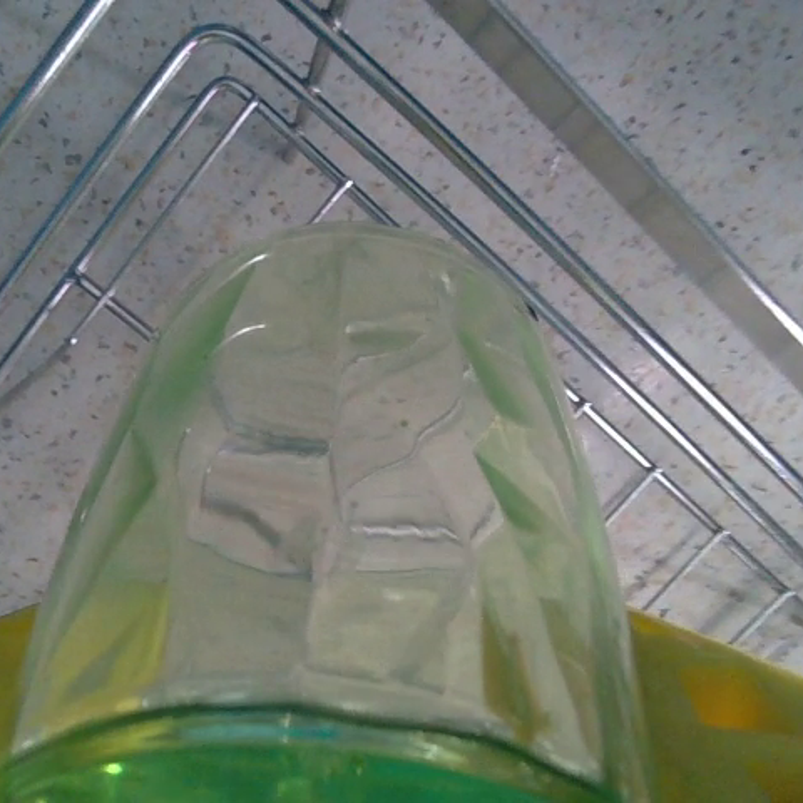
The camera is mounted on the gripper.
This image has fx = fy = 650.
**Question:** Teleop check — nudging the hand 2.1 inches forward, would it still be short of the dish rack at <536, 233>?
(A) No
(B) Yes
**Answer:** B

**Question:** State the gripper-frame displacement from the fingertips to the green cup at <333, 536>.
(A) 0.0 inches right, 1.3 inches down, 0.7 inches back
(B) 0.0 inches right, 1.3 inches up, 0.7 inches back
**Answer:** B

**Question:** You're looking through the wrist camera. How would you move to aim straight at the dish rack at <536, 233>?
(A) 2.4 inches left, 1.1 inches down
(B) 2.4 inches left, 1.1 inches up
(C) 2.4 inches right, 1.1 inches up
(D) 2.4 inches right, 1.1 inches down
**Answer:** C

